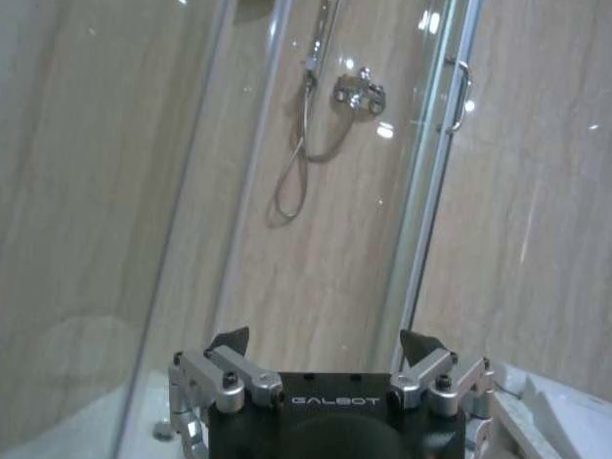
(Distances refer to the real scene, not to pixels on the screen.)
Measured point to point, the spot at pixel [399, 76] and the spot at pixel [526, 211] are sixty-two centimetres apart.
In this photo, of the spot at pixel [399, 76] and the spot at pixel [459, 94], the more distant one is the spot at pixel [399, 76].
The range from the camera to the spot at pixel [537, 179] is one hundred twenty-one centimetres.
The scene depth at the spot at pixel [526, 211] is one hundred twenty centimetres.
The estimated depth of the spot at pixel [512, 273] from the camera is one hundred nineteen centimetres.
Measured from the camera, the spot at pixel [574, 125] is one hundred twenty centimetres away.
From where the picture was taken, the spot at pixel [367, 251] is about one hundred twenty-three centimetres away.
Going straight from the spot at pixel [537, 179] to the spot at pixel [512, 273] covers twenty-nine centimetres.
